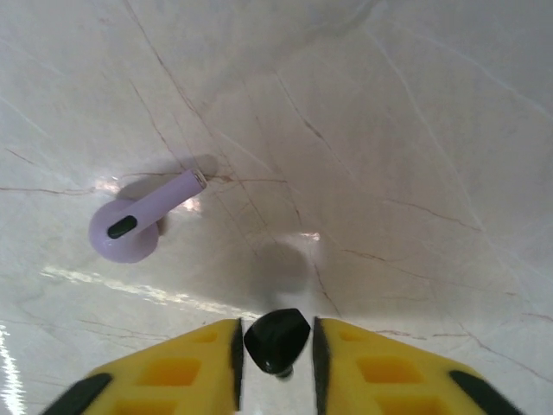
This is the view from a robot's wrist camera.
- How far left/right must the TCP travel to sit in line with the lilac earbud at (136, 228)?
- left 3.1 cm
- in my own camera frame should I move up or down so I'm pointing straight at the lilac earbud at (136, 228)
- up
